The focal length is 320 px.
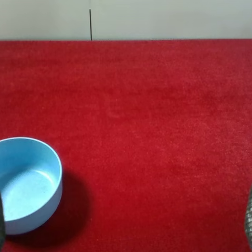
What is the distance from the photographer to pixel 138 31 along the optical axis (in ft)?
2.173

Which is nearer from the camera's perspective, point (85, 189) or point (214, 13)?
point (85, 189)

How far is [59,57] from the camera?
0.615m

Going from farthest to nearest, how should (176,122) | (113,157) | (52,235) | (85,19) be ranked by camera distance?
1. (85,19)
2. (176,122)
3. (113,157)
4. (52,235)

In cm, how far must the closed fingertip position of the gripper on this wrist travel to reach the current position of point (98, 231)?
28.4

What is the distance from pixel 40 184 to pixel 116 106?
0.615 ft

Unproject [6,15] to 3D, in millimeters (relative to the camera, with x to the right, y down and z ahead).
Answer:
(-231, -215, 611)

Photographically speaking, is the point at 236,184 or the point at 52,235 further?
the point at 236,184

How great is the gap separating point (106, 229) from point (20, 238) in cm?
10.2

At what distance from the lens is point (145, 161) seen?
0.458m

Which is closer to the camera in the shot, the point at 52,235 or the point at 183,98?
the point at 52,235

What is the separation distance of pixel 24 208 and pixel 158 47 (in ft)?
1.376

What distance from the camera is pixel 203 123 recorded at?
0.518m

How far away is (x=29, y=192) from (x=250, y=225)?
34.0cm

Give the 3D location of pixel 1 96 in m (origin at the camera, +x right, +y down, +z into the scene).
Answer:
(-0.211, -0.050, 0.534)

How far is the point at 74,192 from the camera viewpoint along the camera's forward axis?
418 mm

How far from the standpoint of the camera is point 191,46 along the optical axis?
2.180 ft

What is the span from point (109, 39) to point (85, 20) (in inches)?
2.50

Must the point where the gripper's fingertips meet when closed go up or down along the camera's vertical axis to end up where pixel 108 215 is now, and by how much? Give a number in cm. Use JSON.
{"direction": "down", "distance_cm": 8.1}

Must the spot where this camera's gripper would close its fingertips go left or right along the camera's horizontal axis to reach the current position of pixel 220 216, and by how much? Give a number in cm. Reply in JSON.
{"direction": "right", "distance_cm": 11.9}

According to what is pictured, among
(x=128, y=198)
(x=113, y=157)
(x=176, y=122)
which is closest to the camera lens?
(x=128, y=198)

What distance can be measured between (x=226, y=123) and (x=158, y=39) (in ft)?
0.845

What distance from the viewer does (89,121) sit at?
50.6cm

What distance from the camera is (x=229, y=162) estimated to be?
46.6cm

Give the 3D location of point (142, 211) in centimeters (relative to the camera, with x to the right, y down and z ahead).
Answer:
(2.2, 11.0, 40.5)

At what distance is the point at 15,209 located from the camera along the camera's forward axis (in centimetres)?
39.2

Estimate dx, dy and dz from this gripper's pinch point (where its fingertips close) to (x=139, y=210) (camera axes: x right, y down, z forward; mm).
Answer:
(17, 77, 287)
